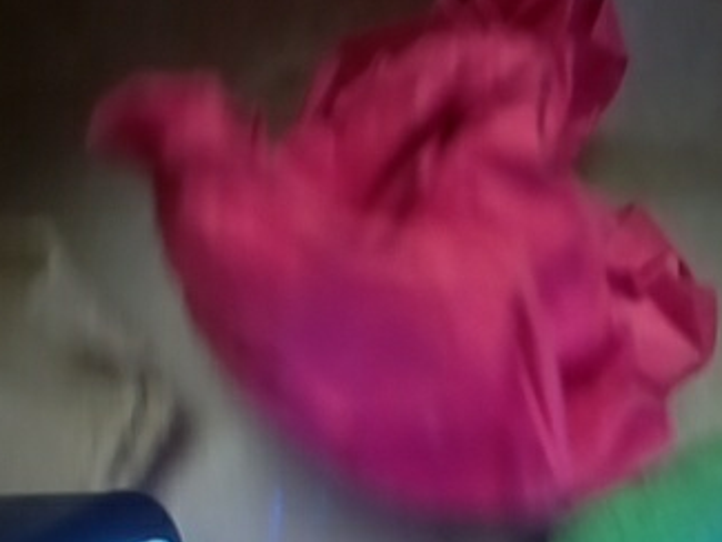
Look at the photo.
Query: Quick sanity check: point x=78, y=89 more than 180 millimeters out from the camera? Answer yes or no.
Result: No.
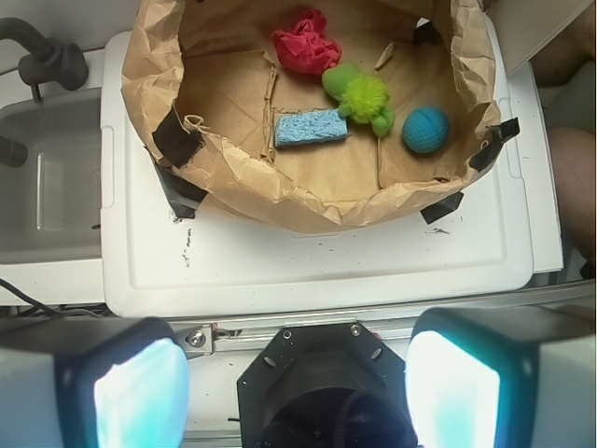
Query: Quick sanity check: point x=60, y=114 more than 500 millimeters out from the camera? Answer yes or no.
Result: No.
